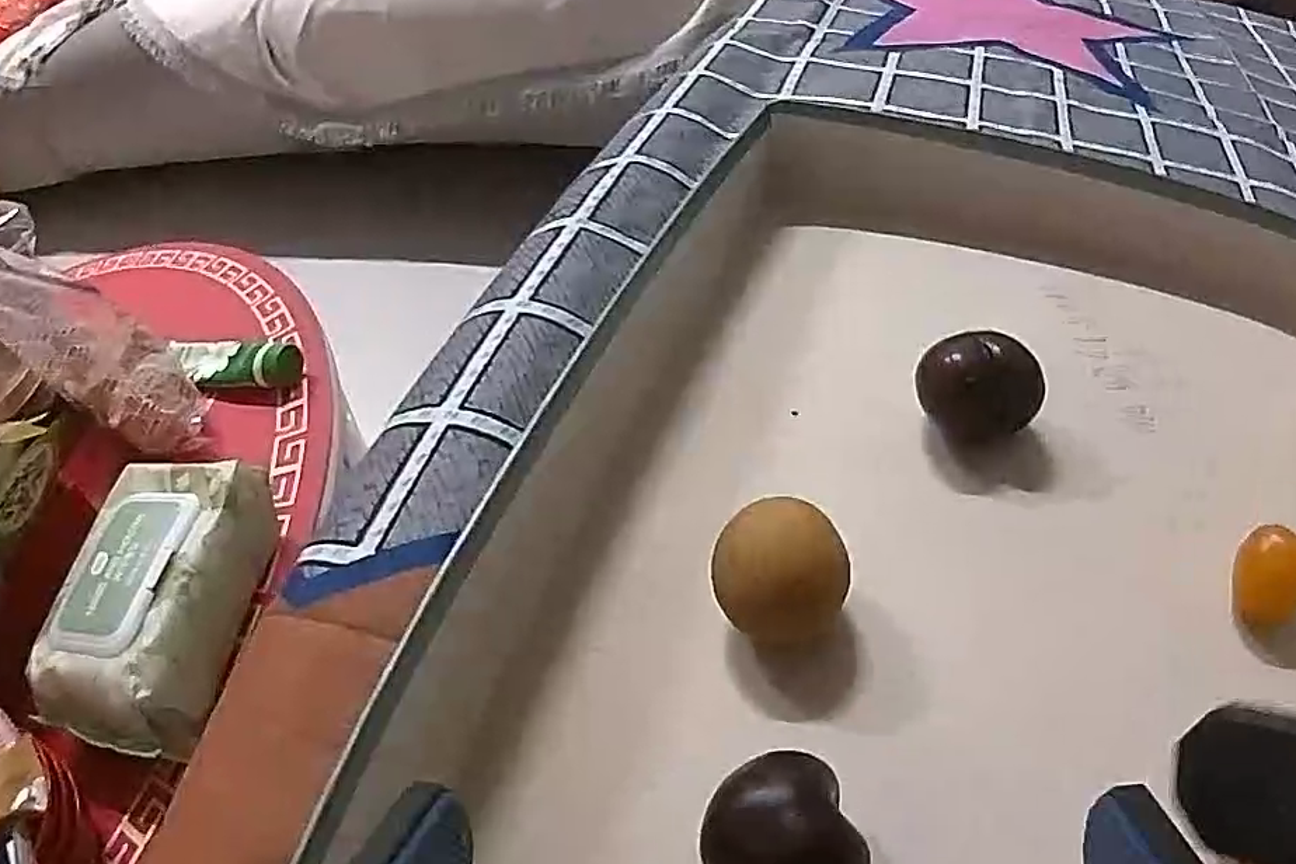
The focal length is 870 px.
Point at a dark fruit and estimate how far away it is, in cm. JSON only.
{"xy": [981, 385], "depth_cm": 18.3}
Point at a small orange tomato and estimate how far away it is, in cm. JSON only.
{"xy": [1277, 568], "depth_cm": 15.9}
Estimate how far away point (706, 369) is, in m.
0.21
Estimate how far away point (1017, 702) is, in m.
0.16
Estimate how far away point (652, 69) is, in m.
0.93
